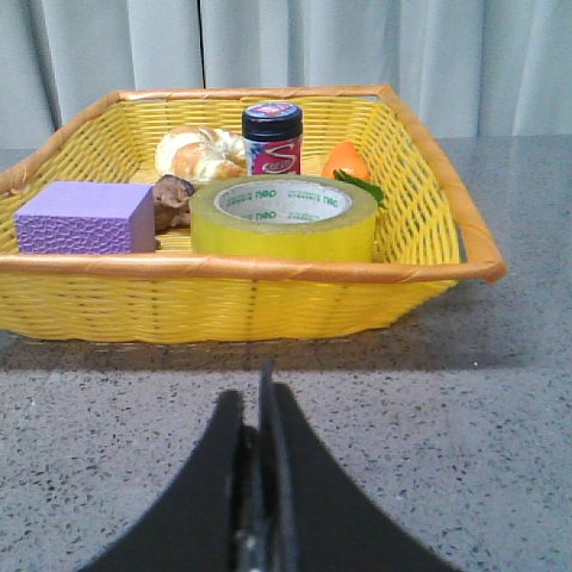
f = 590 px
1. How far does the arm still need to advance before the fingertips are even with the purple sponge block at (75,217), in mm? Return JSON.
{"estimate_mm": 206}
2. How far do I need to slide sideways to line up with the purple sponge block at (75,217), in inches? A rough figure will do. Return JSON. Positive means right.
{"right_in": -4}
